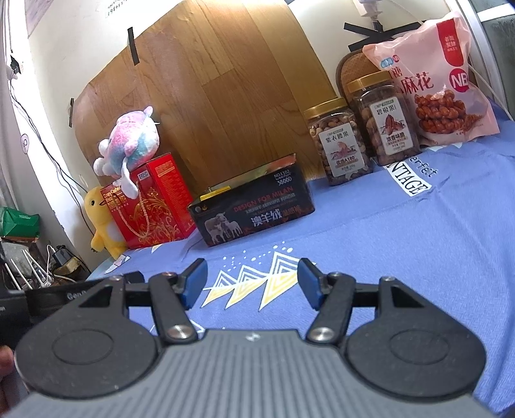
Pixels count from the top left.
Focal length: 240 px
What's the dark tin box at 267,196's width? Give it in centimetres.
19.7cm.
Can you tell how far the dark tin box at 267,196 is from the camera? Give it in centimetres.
36.7cm.
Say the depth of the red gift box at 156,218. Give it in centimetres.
52.6cm.
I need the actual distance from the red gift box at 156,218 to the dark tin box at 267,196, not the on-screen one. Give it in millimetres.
296mm.
